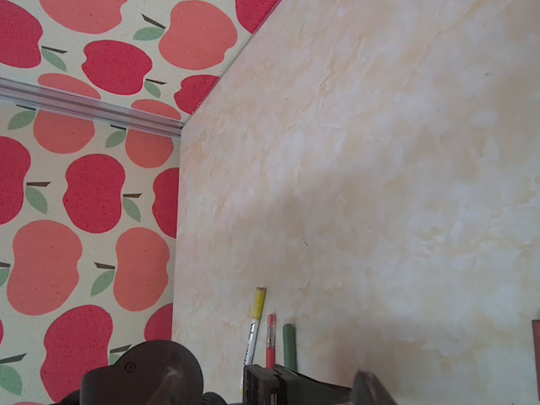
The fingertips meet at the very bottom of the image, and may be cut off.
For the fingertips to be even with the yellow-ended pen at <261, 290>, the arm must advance 311 mm.
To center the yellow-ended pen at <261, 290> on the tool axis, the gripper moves 5 mm left and 242 mm down.
